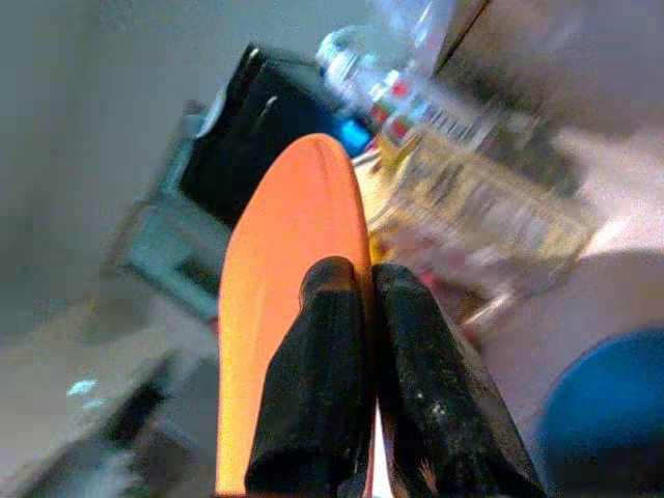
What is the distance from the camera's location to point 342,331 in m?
0.067

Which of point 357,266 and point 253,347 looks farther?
point 253,347

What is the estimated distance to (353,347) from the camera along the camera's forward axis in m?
0.065

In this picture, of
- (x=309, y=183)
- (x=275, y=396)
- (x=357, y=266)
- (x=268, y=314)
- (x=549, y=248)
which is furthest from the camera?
(x=549, y=248)

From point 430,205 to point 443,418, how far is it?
305 millimetres

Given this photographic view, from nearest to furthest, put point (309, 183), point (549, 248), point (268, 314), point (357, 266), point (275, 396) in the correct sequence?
point (275, 396) < point (357, 266) < point (309, 183) < point (268, 314) < point (549, 248)

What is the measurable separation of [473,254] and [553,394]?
0.191 m

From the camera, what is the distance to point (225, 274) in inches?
10.53

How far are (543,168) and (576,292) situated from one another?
0.118 m

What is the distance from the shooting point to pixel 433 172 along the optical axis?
1.141 feet

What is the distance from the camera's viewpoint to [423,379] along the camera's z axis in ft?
0.198

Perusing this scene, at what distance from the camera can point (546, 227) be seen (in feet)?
1.131

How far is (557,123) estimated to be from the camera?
379 mm

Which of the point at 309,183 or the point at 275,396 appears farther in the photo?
the point at 309,183

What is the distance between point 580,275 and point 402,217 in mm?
153

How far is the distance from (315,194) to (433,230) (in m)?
0.215

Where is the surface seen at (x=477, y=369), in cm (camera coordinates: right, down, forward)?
(2.3, 2.0, 6.5)

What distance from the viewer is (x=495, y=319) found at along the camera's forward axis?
42.4cm

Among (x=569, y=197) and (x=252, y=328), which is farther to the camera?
(x=569, y=197)

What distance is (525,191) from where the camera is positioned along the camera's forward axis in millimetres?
347

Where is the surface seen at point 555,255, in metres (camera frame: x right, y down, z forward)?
(0.186, 0.011, 0.344)

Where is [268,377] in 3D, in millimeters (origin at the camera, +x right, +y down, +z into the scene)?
(-10, 21, 65)

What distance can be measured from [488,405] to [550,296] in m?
0.359
